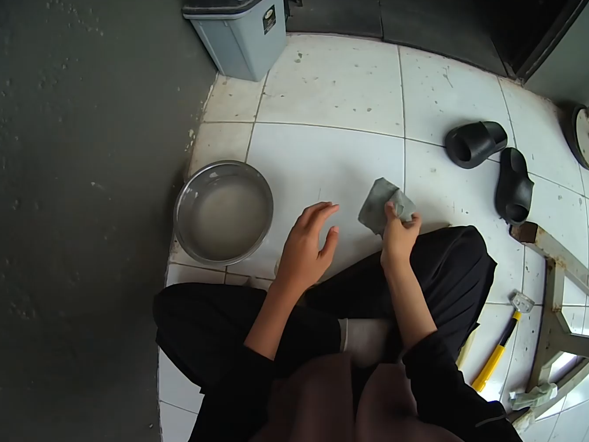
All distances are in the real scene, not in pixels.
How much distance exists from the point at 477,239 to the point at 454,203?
0.556 feet

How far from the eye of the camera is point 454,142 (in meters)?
0.598

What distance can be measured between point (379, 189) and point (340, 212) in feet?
0.533

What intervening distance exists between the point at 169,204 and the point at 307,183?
0.342 meters

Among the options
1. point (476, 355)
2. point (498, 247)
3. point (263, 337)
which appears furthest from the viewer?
point (498, 247)

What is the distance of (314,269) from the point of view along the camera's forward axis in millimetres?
375

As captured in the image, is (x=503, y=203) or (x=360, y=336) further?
(x=503, y=203)

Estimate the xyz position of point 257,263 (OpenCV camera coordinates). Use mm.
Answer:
(-85, 98, 616)

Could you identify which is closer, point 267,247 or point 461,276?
point 461,276

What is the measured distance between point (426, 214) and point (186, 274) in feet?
1.979

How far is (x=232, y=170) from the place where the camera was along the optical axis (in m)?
0.602

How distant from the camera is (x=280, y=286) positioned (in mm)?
370

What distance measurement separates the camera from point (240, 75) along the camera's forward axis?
67.3 cm

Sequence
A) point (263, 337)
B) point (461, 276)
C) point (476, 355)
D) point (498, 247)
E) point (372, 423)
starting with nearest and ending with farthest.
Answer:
point (372, 423)
point (263, 337)
point (461, 276)
point (476, 355)
point (498, 247)

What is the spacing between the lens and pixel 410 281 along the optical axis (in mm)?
369

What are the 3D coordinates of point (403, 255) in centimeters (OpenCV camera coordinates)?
(16.5, 5.0, 38.2)

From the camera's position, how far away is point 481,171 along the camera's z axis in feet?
1.972

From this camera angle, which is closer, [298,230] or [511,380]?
[298,230]

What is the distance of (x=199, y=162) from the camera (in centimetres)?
68.5

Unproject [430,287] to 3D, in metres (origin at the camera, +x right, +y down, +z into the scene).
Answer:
(0.247, 0.117, 0.435)

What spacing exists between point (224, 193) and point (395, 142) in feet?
1.468

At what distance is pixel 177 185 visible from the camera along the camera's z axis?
0.645 m

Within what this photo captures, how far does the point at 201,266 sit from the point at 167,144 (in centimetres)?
30.5
